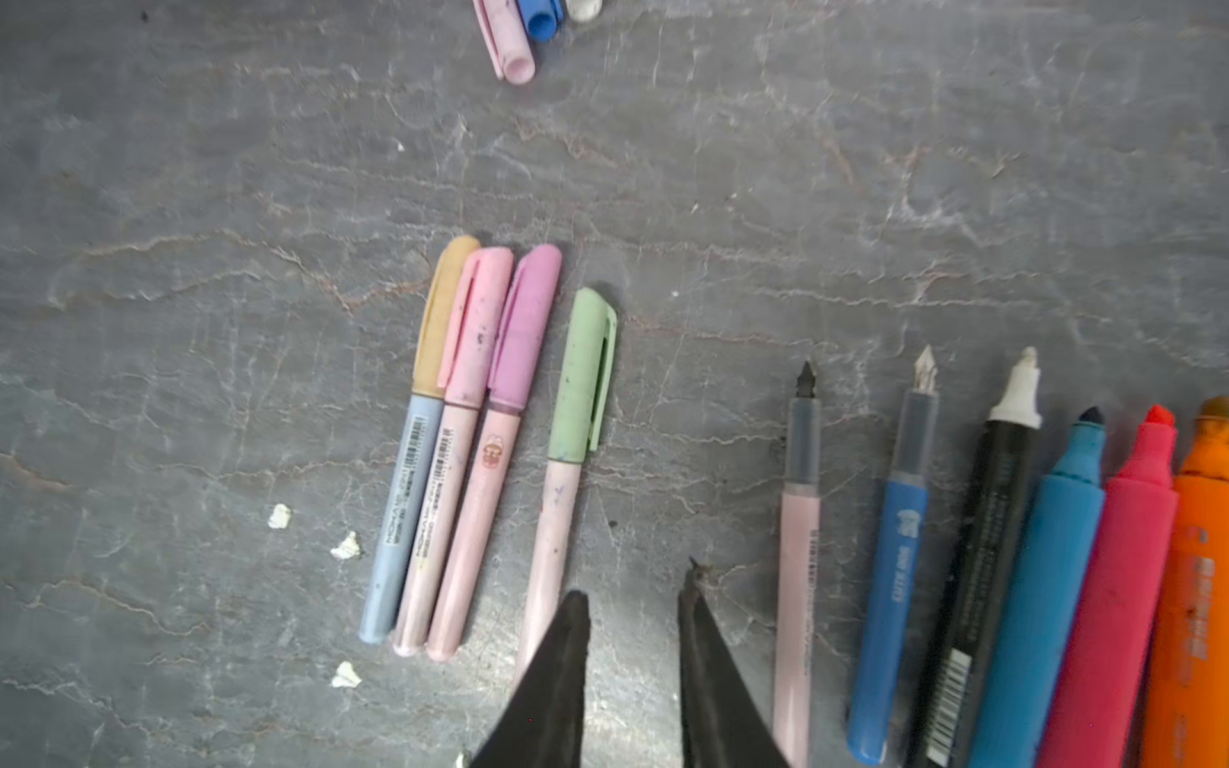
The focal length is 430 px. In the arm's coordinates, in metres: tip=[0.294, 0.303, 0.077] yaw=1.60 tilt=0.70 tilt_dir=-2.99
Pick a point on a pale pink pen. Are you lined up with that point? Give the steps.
Pale pink pen: at (488, 265)
Where the gripper would land if it went straight down: (644, 568)
Error right in the picture ≈ -0.058 m
Error up in the picture ≈ 0.102 m
Picture right, in the arm's axes = (cos(yaw), sin(yaw)) = (cos(1.60), sin(1.60)) = (-0.029, 1.000)
Picture up, in the arm's axes = (-sin(yaw), cos(yaw)) = (-1.000, -0.029)
Move = error right × picture right + error up × picture up = -0.058 × (-0.029, 1.000) + 0.102 × (-1.000, -0.029) = (-0.100, -0.061) m
New position = tip + move = (0.294, 0.303) + (-0.100, -0.061) = (0.194, 0.242) m
Length of the move = √((-0.100)² + (-0.061)²) = 0.117 m
Lined up (within 0.02 m)? 0.117 ≥ 0.02, so no
